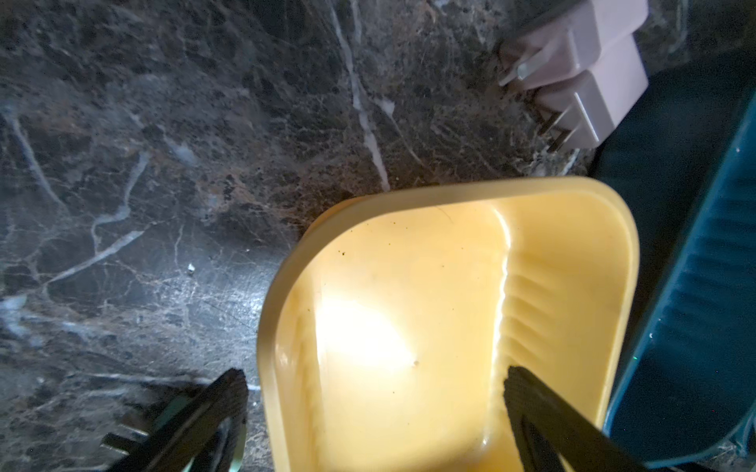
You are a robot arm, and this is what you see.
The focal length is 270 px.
To put the blue tray at (678, 154) at the image centre by turning the camera, should the camera turn left or right? Answer: Right.
Compared with the right side of the image, does the left side show less or more of the blue tray at (678, 154)? Answer: Less.
